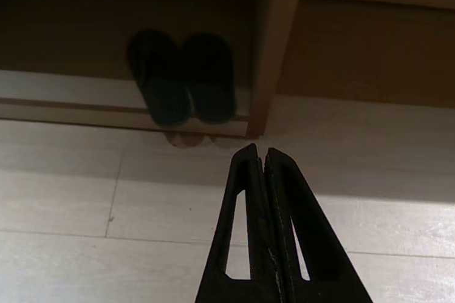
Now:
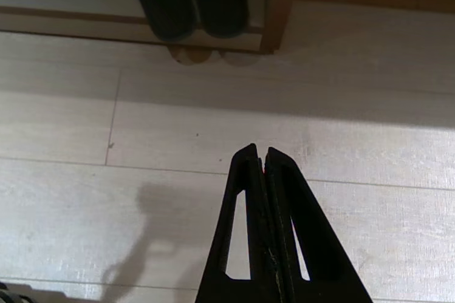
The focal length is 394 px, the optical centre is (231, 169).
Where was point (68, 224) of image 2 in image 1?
[67, 293]
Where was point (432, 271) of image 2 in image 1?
out of view
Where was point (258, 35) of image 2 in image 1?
[244, 122]
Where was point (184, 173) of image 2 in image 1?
[178, 244]
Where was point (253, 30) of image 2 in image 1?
[240, 118]
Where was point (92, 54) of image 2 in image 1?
[97, 139]
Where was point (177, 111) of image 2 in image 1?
[173, 188]
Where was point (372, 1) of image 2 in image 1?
[341, 95]
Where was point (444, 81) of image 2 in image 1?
[410, 160]
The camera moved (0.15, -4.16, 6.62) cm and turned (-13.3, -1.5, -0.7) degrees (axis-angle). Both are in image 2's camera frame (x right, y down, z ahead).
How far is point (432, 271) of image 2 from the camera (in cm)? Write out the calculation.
Match in image 1: out of view, so can't triangulate
Depth by eye ≈ 67.6 cm
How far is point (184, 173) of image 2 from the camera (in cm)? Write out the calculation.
Match in image 1: (178, 244)
Lens distortion: small
Corrected for the turn = (178, 244) rotated by (13.3, 1.5, 0.7) degrees = (189, 151)
Disparity in y = 151 − 173 = -22 px
Pixels from centre = 151 − 169 = -18 px
Depth = (focal length × move down − pixels from centre × move ahead) ÷ disparity = (394 × (-4.16) − (-18) × 6.62) ÷ (-22) = (-1639.04 − (-119.16)) ÷ (-22) = -1519.88 ÷ (-22) = 69.1 cm
